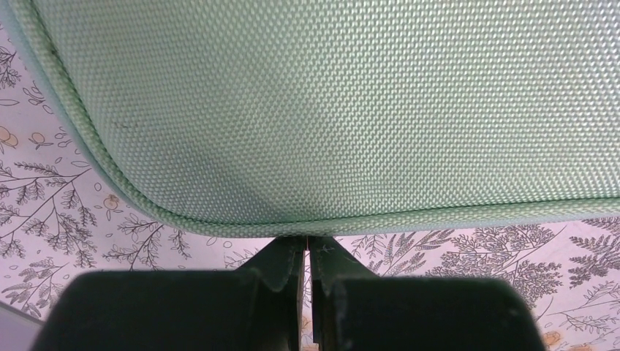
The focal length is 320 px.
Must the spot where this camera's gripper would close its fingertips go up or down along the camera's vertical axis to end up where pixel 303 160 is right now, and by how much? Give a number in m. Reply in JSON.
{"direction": "up", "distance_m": 0.024}

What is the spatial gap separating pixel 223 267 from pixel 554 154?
0.210 metres

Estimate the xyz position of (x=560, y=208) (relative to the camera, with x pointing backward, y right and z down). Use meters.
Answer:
(-0.098, 0.079, 0.009)

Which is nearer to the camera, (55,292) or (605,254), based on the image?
(605,254)

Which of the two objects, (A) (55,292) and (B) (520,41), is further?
(A) (55,292)

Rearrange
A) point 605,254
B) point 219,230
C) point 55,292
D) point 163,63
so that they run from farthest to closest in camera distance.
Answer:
point 55,292
point 605,254
point 219,230
point 163,63

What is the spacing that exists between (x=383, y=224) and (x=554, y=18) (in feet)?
0.237

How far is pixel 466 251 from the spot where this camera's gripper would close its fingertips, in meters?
0.141

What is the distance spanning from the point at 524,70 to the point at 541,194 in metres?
0.039

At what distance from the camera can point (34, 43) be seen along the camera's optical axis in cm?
7.9

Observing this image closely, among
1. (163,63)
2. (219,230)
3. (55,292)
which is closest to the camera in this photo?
(163,63)

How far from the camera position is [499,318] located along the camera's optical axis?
0.031 metres

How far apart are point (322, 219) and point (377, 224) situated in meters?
0.018

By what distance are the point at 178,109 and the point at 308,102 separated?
0.036 metres

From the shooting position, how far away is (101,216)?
0.212 meters

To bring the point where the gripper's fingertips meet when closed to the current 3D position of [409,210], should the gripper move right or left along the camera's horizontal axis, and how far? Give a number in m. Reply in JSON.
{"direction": "right", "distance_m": 0.034}

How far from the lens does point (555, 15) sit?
0.081 m

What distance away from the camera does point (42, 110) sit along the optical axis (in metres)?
0.177

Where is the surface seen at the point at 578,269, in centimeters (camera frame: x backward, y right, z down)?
(-23.3, 20.1, 6.8)

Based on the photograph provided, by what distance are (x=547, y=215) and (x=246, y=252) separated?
0.595 feet

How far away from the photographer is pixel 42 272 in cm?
23.7

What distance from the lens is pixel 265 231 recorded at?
103 millimetres

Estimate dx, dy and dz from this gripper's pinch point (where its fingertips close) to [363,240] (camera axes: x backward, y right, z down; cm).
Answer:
(-7.2, 3.9, 2.4)

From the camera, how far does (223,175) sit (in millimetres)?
95

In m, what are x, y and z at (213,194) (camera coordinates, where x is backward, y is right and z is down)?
(-0.098, -0.031, 0.005)

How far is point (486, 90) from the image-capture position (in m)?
0.087

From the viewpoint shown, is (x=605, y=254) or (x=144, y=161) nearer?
(x=144, y=161)
